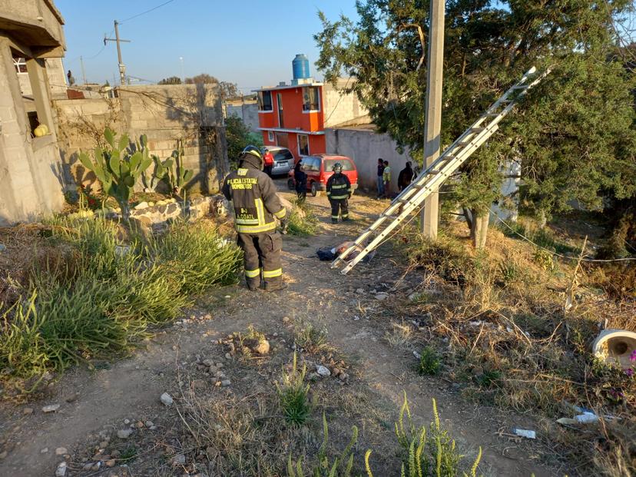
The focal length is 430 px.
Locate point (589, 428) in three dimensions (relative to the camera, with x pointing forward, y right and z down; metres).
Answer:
(3.19, 2.00, 1.40)

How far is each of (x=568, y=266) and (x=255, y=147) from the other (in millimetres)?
8996

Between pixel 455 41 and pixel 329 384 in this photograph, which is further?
pixel 455 41

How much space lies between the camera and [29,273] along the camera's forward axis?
15.3 feet

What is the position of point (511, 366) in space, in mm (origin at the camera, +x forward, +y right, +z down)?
(3969, 1771, 1169)

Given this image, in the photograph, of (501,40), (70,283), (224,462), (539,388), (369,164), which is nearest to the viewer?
(224,462)

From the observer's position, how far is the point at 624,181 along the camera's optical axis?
29.6 feet

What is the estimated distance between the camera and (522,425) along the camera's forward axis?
3389mm

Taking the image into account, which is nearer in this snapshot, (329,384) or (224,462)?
(224,462)

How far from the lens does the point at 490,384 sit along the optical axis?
3.82m

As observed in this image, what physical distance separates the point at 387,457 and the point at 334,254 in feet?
15.4

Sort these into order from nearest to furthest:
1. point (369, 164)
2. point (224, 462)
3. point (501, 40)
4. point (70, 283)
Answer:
point (224, 462) → point (70, 283) → point (501, 40) → point (369, 164)

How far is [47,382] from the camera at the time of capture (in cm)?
362

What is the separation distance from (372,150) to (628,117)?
11.5m

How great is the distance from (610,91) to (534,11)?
2024 millimetres

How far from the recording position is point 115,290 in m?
4.41

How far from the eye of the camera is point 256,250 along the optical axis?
5.94 meters

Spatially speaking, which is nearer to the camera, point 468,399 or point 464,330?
point 468,399

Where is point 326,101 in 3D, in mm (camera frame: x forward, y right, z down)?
(23531, 480, -7472)

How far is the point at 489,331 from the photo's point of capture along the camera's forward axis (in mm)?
4477

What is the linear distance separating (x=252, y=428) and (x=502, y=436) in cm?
188

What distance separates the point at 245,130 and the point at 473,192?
1068 cm

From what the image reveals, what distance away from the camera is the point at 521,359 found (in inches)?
160
